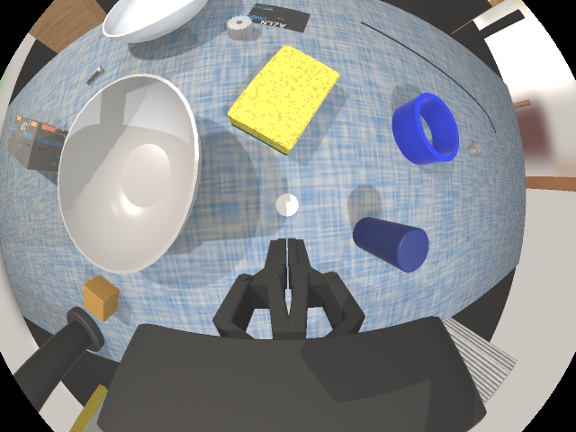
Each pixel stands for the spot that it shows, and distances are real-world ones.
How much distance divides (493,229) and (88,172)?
73.5 centimetres

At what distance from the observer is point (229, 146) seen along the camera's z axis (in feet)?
0.644

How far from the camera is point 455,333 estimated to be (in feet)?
3.691

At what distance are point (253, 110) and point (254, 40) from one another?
13.0 centimetres

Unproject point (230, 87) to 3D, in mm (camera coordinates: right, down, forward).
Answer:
(-66, -147, 188)

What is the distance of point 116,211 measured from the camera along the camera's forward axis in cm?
17.2

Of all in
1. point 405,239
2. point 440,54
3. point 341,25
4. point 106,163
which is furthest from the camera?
point 440,54

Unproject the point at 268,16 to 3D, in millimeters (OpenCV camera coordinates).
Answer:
(-28, -284, 178)

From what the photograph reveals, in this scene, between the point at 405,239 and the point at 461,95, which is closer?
the point at 405,239

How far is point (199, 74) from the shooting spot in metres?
0.180

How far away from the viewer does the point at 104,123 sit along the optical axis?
0.137 meters

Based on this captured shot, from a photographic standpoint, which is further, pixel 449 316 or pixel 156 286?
pixel 449 316

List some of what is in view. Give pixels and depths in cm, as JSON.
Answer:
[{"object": "gear", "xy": [239, 27], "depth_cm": 15.8}, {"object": "coin", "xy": [287, 204], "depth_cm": 20.9}, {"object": "bowl", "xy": [130, 173], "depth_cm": 17.7}, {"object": "cylinder", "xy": [392, 242], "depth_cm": 14.9}, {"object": "card", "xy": [279, 17], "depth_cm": 18.1}, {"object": "block", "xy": [101, 298], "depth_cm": 15.3}]

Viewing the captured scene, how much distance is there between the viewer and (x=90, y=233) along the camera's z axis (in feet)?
0.452

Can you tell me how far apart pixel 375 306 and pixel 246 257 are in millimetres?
193

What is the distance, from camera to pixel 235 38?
175 mm

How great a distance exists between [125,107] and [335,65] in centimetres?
25.8

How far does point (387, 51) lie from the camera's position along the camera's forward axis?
8.17 inches
